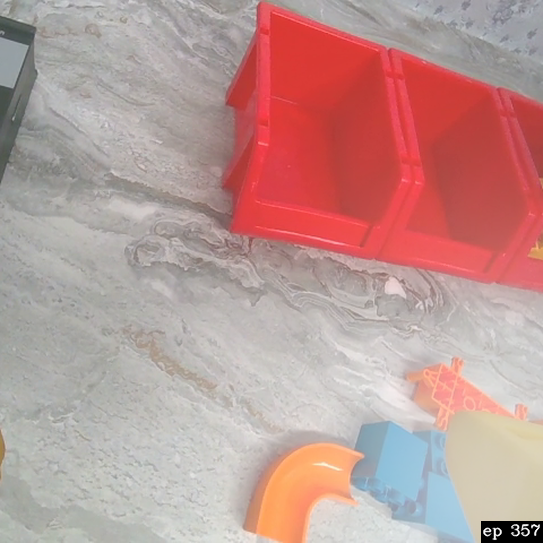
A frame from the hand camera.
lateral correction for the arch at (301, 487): right by 2.0 inches
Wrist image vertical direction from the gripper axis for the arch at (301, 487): down
